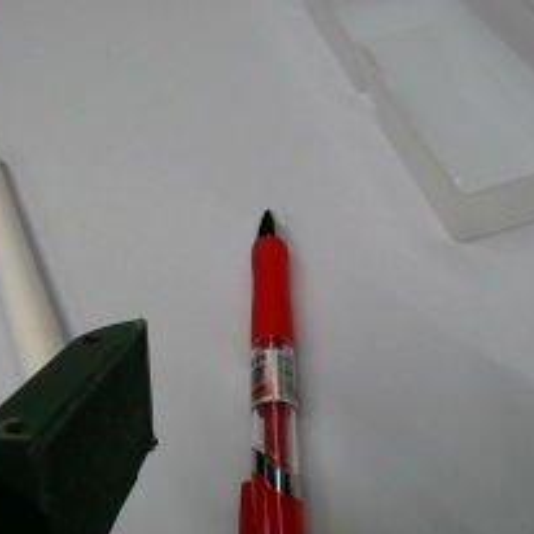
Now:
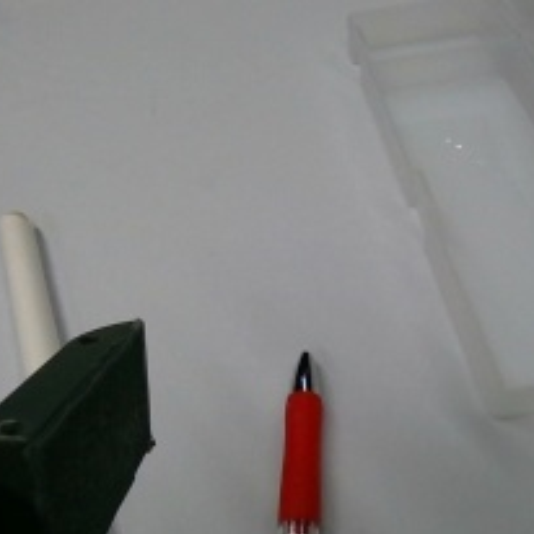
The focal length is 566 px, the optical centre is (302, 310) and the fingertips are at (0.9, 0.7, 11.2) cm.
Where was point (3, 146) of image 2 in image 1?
out of view
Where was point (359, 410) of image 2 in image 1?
[325, 254]
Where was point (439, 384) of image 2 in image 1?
[404, 225]
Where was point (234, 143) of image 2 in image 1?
[186, 67]
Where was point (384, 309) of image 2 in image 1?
[343, 172]
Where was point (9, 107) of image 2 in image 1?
out of view
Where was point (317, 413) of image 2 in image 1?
[283, 257]
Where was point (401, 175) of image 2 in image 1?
[349, 65]
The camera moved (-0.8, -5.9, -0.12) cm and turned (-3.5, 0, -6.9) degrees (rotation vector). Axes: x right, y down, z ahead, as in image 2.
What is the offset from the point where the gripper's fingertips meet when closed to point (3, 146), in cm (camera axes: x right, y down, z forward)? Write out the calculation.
Match in image 1: out of view, so can't triangulate
Depth by eye: about 26.8 cm
Right of the camera: about -14.3 cm
Down from the camera: about -7.9 cm
From the fingertips = (right, down, depth) - fingertips = (-14.3, -7.9, 26.8) - (0.9, 0.7, 11.2) = (-15.2, -8.6, 15.6) cm
Between the fingers? no
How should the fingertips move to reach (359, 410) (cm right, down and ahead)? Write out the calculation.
Match in image 1: (325, 254)
Lens distortion: small
Without the rotation = (325, 254) rotated by (3.5, 0, 6.9) degrees = (334, 222)
Shift in y = 222 - 410 = -188 px
Pixels from centre = 222 - 310 = -88 px
Depth = (focal length * move down - pixels from centre * move ahead) / shift = (566 * (-5.9) - (-88) * (-0.12)) / (-188) = (-3339.4 - 10.56) / (-188) = -3349.96 / (-188) = 17.8 cm
Right of the camera = (x - centre x) * depth / focal length = (359 - 302) * 17.8 / 566 = 1.8 cm
Down from the camera = (y - centre y) * depth / focal length = (410 - 310) * 17.8 / 566 = 3.1 cm
From the fingertips = (right, down, depth) - fingertips = (1.8, 3.1, 17.8) - (0.9, 0.7, 11.2) = (0.9, 2.4, 6.6) cm
Between the fingers? no
